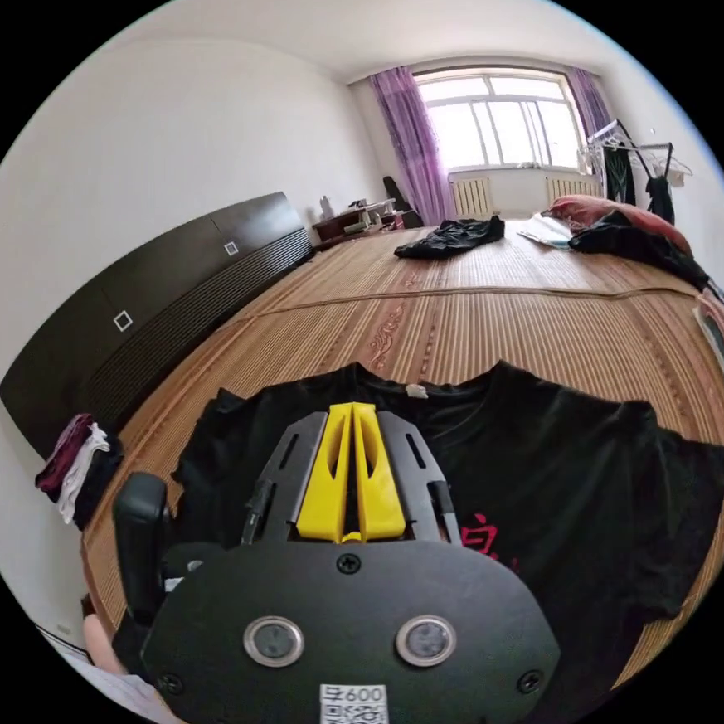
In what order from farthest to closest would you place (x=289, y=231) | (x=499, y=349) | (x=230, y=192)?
(x=289, y=231) → (x=230, y=192) → (x=499, y=349)

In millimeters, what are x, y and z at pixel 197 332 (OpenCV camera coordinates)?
(-970, -186, 1186)

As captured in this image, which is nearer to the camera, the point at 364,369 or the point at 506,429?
the point at 506,429

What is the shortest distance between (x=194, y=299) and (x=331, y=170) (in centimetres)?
241.4

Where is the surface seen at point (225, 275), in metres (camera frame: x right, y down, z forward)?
(-0.886, -0.576, 1.328)

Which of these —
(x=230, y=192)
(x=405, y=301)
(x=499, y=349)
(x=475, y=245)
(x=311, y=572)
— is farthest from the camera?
(x=230, y=192)

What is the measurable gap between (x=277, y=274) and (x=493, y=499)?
1872 millimetres

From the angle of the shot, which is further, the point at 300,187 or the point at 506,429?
the point at 300,187

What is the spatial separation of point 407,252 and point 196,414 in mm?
960

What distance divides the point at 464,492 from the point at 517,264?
0.713 metres

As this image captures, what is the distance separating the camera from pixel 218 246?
4.188 feet

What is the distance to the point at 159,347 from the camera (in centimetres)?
99.1

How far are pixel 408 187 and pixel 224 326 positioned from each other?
4020mm

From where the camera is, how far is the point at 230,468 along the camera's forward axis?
1.173ft

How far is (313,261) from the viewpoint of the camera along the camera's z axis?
5.310 feet

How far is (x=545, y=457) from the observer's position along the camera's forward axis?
22.0cm

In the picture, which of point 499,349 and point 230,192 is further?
point 230,192

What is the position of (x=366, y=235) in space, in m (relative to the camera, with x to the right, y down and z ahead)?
(0.041, -1.038, 1.778)

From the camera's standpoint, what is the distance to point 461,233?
89.0 cm

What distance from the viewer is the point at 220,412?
1.547 ft

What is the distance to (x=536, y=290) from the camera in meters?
0.479

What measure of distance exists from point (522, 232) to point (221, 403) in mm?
1371

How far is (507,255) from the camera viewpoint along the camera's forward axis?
0.695 metres
